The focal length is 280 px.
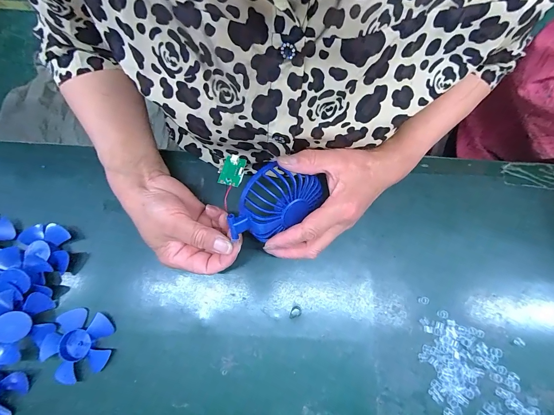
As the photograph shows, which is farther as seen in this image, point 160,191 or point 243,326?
point 243,326

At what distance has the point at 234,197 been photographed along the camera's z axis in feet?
1.187

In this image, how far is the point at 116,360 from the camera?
0.306 metres

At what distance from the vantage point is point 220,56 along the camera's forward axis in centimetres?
20.2

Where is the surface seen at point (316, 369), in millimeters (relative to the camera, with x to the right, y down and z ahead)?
(43, 178, 310)

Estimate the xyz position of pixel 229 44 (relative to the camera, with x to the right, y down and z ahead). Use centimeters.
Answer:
(-3.4, -11.6, 20.0)

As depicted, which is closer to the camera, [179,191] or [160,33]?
[160,33]

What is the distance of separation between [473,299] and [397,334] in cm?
10.4

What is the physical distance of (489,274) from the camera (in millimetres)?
346

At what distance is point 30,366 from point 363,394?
0.355 meters

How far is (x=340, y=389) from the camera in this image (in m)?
0.306

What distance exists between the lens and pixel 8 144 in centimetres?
36.6

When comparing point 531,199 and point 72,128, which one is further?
point 72,128

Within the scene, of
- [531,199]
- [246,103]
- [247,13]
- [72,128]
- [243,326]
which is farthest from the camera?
[72,128]

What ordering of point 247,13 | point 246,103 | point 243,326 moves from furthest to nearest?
1. point 243,326
2. point 246,103
3. point 247,13

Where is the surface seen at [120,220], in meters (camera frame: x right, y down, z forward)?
(-0.196, 0.016, 0.352)

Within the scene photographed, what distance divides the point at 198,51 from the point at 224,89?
0.032m

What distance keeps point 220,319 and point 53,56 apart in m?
0.344

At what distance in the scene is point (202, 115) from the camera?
241 mm

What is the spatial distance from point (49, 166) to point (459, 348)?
0.543 metres

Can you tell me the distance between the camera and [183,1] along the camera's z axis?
187 mm

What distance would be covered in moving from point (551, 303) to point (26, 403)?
0.593 m

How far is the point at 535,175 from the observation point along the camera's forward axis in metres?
0.379
